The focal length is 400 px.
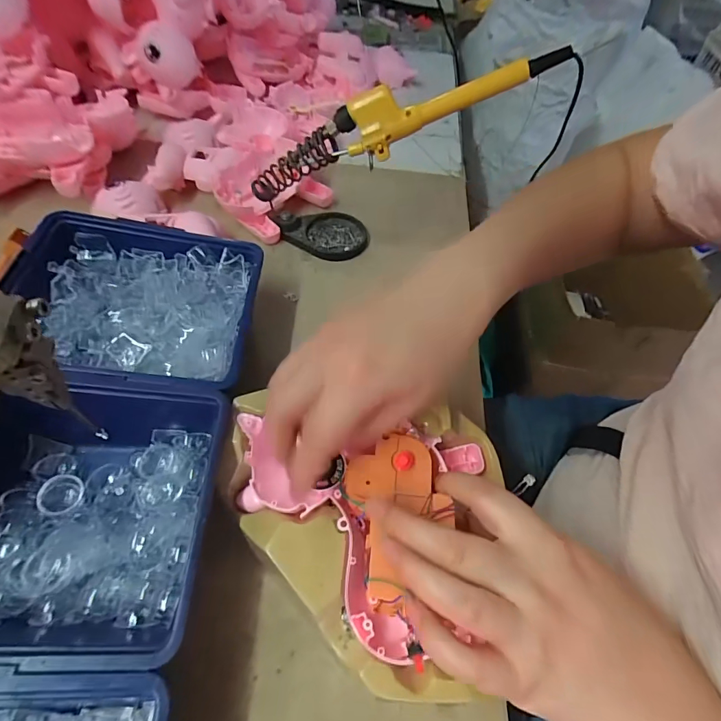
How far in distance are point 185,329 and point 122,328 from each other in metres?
0.04

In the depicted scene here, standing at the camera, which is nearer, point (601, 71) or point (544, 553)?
point (544, 553)

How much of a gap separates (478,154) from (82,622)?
824 millimetres

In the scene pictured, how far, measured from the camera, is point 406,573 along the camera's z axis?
0.17 metres

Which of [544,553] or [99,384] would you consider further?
[99,384]

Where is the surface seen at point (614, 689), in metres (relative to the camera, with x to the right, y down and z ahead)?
(0.100, 0.129, 0.156)

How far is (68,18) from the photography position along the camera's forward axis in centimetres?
45.1

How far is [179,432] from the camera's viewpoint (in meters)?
0.27

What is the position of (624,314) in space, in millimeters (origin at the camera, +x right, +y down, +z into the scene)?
(421, -74, 634)

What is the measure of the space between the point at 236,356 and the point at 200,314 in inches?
1.95

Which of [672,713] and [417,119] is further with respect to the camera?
[417,119]

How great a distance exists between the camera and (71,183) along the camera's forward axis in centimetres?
37.7

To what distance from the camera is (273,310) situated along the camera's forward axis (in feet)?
1.20

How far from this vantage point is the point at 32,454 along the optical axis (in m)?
0.27

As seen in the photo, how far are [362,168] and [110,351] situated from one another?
33.9 cm

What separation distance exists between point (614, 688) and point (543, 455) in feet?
0.77

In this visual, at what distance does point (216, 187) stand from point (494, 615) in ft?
1.37

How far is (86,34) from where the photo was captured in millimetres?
466

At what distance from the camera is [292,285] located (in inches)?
15.51

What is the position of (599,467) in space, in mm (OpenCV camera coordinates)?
(187, 83, 311)

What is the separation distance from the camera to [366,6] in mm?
755

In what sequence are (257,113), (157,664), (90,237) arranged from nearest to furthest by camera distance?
(157,664) < (90,237) < (257,113)

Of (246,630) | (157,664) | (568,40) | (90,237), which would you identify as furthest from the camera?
(568,40)
